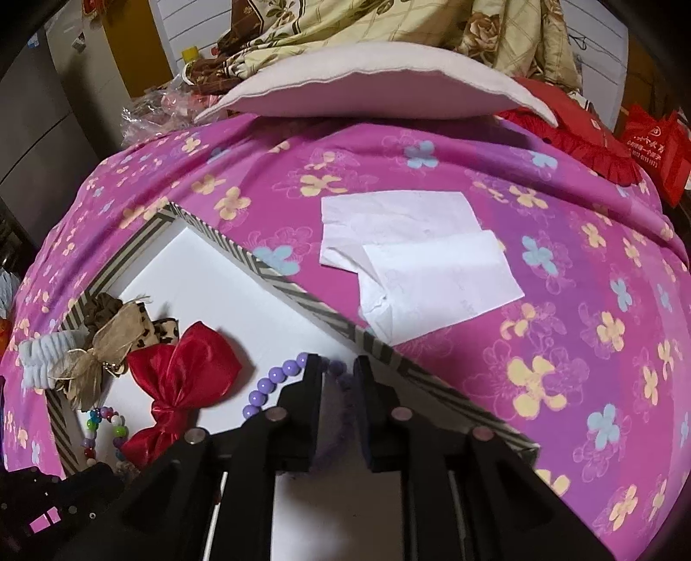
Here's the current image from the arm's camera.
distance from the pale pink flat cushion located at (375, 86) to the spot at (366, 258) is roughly 8 in
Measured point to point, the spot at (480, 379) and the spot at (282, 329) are 5 in apart.
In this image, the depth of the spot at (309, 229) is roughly 8 in.
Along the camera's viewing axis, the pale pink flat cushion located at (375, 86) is 9 in out.
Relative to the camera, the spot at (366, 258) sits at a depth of 7 in.
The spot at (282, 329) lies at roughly 6 in from the camera.
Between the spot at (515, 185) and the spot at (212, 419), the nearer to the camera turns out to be the spot at (212, 419).
